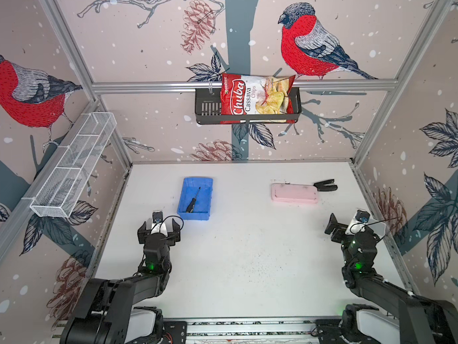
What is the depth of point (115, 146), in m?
1.155
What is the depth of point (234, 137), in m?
1.173
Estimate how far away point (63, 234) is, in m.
0.814
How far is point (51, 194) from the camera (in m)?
0.705
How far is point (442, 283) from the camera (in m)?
0.778
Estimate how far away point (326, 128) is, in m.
1.139
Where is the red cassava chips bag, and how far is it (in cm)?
(242, 94), 88.6 cm
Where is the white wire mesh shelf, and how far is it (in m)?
(75, 159), 0.814 m
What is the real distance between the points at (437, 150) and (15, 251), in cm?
129.0
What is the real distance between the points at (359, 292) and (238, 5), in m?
0.934
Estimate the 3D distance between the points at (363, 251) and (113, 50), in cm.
104.1
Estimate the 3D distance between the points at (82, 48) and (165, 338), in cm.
101.3
